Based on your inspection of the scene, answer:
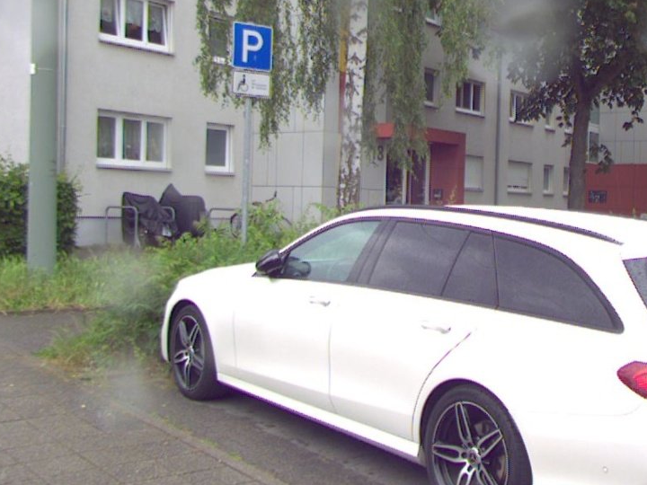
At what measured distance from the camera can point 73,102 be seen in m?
19.4

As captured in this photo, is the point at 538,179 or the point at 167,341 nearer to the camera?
the point at 167,341

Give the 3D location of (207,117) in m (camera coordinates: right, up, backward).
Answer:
(-2.80, 2.95, -22.15)

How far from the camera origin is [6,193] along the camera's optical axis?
44.9ft

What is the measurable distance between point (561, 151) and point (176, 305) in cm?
3277

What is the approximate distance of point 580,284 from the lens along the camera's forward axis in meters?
4.00

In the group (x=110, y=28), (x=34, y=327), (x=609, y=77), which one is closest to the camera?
(x=34, y=327)

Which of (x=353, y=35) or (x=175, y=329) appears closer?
(x=175, y=329)

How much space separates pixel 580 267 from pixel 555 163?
34.2 metres

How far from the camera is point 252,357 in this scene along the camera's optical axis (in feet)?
19.5

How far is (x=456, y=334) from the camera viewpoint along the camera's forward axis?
14.2 ft

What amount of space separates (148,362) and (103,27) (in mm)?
18099

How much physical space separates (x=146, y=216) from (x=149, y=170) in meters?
1.85

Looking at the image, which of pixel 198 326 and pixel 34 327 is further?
pixel 34 327

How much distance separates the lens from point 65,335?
24.7 ft

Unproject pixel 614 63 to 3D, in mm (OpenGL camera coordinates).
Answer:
(8113, 4802, -24094)

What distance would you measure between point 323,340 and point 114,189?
15.8 meters

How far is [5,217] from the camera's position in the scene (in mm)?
13756

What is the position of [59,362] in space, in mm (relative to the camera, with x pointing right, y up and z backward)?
(-2108, -928, -7488)

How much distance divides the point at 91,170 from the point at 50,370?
43.0 ft

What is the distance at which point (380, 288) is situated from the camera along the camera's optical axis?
492cm

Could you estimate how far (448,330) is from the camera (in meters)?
4.39

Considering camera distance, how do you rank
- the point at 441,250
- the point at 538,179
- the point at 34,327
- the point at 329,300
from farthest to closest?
the point at 538,179
the point at 34,327
the point at 329,300
the point at 441,250
